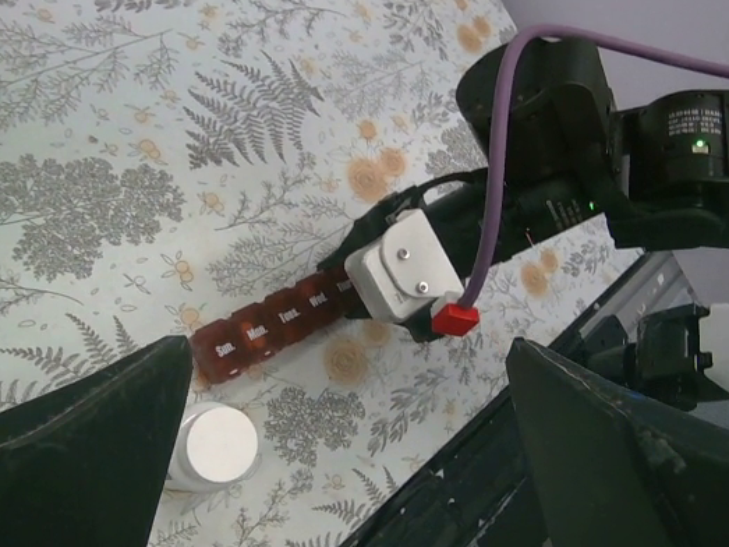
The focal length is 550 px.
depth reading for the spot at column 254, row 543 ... 35.8 cm
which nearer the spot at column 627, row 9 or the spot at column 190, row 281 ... the spot at column 190, row 281
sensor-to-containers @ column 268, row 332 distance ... 38.2 cm
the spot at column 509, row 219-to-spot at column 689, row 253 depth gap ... 41.9 cm
